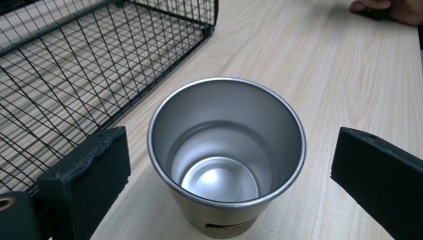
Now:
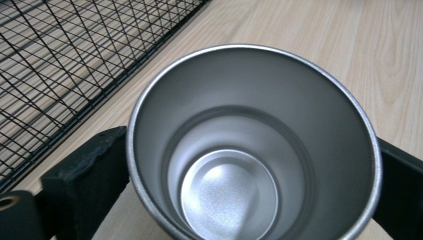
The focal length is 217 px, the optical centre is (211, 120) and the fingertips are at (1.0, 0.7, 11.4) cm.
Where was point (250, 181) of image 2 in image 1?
[236, 181]
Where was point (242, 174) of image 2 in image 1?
[230, 176]
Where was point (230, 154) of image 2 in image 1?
[220, 160]
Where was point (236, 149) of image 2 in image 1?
[224, 156]
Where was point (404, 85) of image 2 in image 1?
[368, 108]
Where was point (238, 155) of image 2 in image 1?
[226, 161]
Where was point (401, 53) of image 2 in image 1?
[367, 81]
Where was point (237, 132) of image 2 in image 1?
[224, 141]
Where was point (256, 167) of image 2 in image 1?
[240, 169]
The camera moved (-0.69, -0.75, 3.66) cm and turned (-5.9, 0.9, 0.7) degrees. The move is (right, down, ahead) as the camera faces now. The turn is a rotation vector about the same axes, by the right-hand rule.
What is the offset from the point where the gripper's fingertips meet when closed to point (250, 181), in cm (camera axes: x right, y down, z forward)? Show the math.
Same point in image 1: (236, 181)
Lens distortion: small
Without the rotation = (236, 181) rotated by (5.9, -0.9, -0.7) degrees = (233, 157)
Parallax in y = 157 - 181 = -24 px
Pixels from centre = 157 - 120 = 37 px
Depth = (focal length * move down - pixels from centre * move ahead) / parallax = (217 * (-0.75) - 37 * 3.66) / (-24) = (-162.75 - 135.42) / (-24) = -298.17 / (-24) = 12.4 cm
Right of the camera = (x - centre x) * depth / focal length = (250 - 211) * 12.4 / 217 = 2.2 cm
Down from the camera = (y - centre y) * depth / focal length = (181 - 120) * 12.4 / 217 = 3.5 cm
Offset = (right, down, depth) - fingertips = (2.2, 3.5, 12.4) - (1.0, 0.7, 11.4) = (1.2, 2.8, 1.0) cm
Is that point where the fingertips would close? no
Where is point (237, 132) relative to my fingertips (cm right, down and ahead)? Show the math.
Same point in image 1: (224, 141)
Lens distortion: small
Without the rotation = (224, 141) rotated by (5.9, -0.9, -0.7) degrees = (221, 118)
Parallax in x = 221 - 237 = -16 px
Pixels from centre = 221 - 211 = 10 px
Depth = (focal length * move right - pixels from centre * move ahead) / parallax = (217 * (-0.69) - 10 * 3.66) / (-16) = (-149.73 - 36.6) / (-16) = -186.33 / (-16) = 11.6 cm
Right of the camera = (x - centre x) * depth / focal length = (237 - 211) * 11.6 / 217 = 1.4 cm
Down from the camera = (y - centre y) * depth / focal length = (132 - 120) * 11.6 / 217 = 0.6 cm
Offset = (right, down, depth) - fingertips = (1.4, 0.6, 11.6) - (1.0, 0.7, 11.4) = (0.4, -0.1, 0.2) cm
Is that point where the fingertips would close? yes
